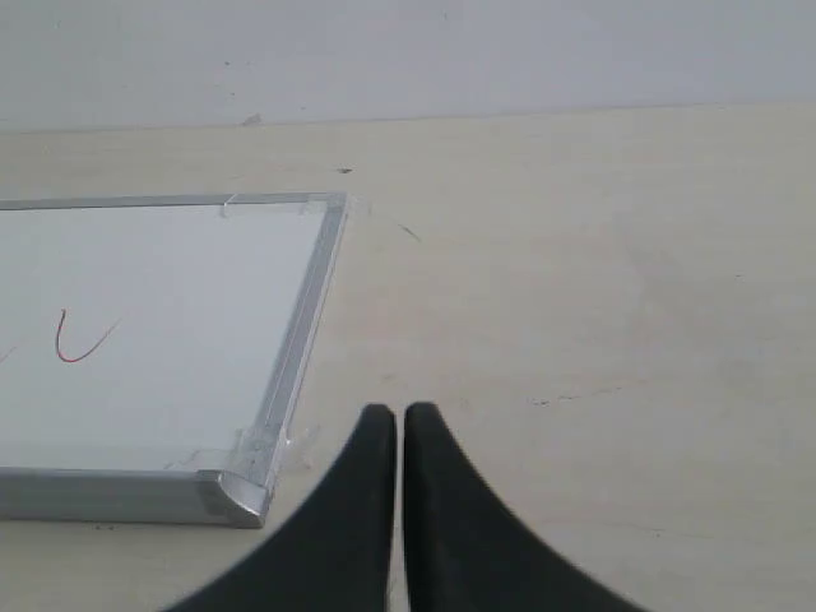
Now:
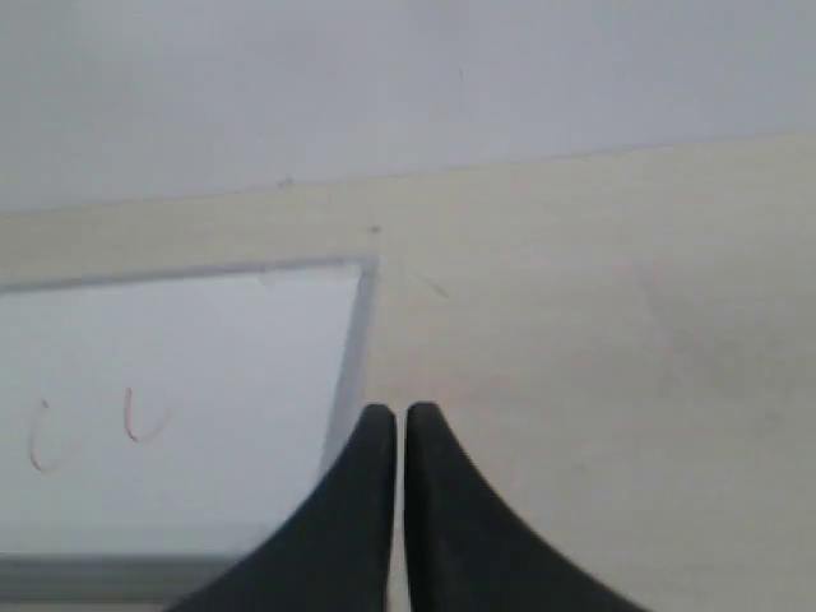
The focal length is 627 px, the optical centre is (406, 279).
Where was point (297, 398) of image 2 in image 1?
[248, 327]
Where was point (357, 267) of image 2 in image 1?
[324, 203]
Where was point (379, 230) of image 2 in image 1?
[349, 170]
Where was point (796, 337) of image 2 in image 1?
[773, 293]
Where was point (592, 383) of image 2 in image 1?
[561, 327]
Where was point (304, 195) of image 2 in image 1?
[272, 133]
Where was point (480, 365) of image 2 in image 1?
[445, 305]
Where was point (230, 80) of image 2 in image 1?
[199, 1]
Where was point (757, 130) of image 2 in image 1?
[744, 99]
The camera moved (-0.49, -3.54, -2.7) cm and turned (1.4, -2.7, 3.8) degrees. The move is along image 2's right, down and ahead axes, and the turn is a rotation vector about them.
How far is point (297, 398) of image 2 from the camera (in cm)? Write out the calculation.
Match in image 1: (248, 327)
Lens distortion: small
With the camera's turn undone = (248, 327) rotated by (-1.4, 2.7, -3.8) degrees = (283, 351)
Shift in y = 351 - 398 = -47 px
Pixels from centre = 351 - 279 = 72 px
Depth = (focal length * move down - pixels from centre * move ahead) / shift = (627 * (-3.54) - 72 * (-2.7)) / (-47) = (-2219.58 - (-194.4)) / (-47) = -2025.18 / (-47) = 43.1 cm
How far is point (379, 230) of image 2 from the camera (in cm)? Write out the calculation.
Match in image 1: (349, 170)
Lens distortion: small
With the camera's turn undone = (349, 170) rotated by (-1.4, 2.7, -3.8) degrees = (372, 189)
Shift in y = 189 - 230 = -41 px
Pixels from centre = 189 - 279 = -90 px
Depth = (focal length * move down - pixels from centre * move ahead) / shift = (627 * (-3.54) - (-90) * (-2.7)) / (-41) = (-2219.58 - 243) / (-41) = -2462.58 / (-41) = 60.1 cm
